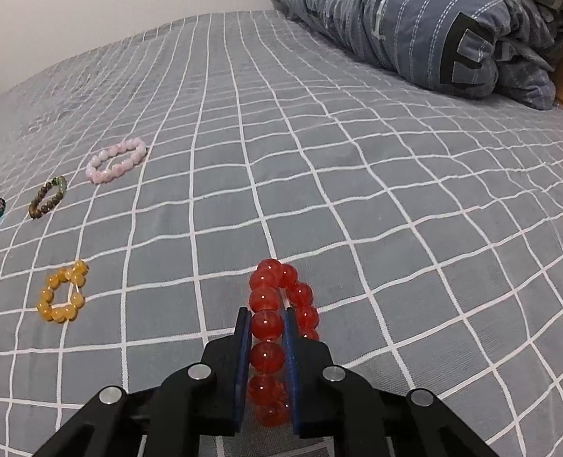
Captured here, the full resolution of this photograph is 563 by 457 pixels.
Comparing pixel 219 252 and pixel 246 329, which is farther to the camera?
pixel 219 252

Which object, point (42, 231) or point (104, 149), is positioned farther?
point (104, 149)

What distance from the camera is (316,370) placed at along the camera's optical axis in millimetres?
75

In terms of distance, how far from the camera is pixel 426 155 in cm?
23.8

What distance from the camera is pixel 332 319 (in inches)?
5.82

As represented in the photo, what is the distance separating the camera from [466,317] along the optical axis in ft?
0.443

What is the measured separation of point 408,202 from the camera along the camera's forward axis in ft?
0.654

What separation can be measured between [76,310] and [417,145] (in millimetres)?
315

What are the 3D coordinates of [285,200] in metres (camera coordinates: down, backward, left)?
(-0.021, -0.210, -0.003)

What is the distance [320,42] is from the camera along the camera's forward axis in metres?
0.664

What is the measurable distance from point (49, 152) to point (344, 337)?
471mm

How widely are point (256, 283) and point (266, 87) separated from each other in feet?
1.167

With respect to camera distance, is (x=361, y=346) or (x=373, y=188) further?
(x=373, y=188)

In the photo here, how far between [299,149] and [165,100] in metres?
0.291

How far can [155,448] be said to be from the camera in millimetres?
41

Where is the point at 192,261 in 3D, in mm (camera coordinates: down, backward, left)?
(21, -176, 56)

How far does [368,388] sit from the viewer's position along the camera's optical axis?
6.4cm

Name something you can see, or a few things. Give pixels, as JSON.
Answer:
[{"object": "folded blue quilt", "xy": [425, 13]}, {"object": "red bead bracelet", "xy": [268, 321]}]
